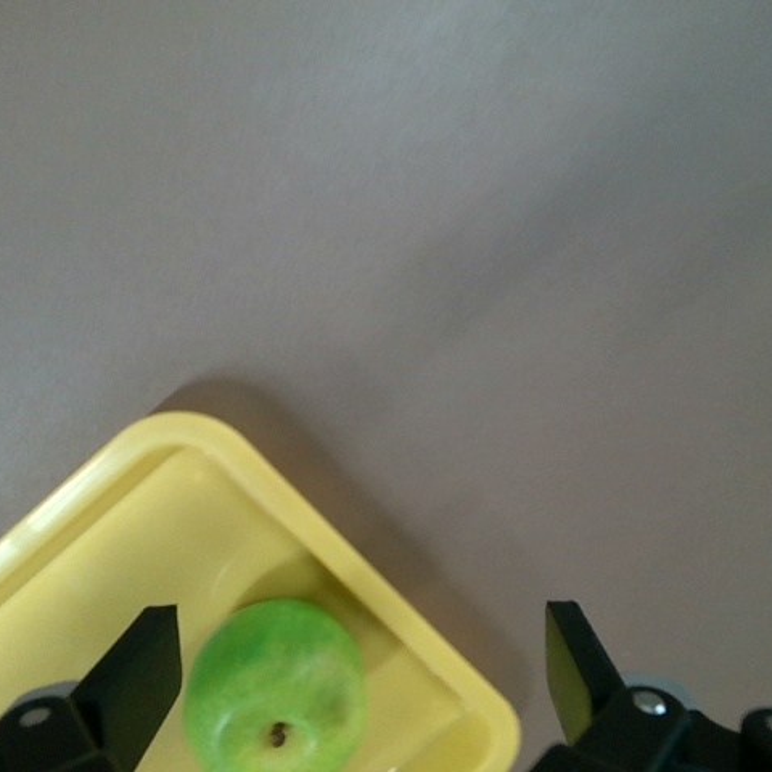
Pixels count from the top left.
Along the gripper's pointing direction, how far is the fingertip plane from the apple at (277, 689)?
~81 mm
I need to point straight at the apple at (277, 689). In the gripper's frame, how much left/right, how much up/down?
left by 40 mm, then down by 73 mm
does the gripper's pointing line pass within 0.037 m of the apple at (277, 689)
no
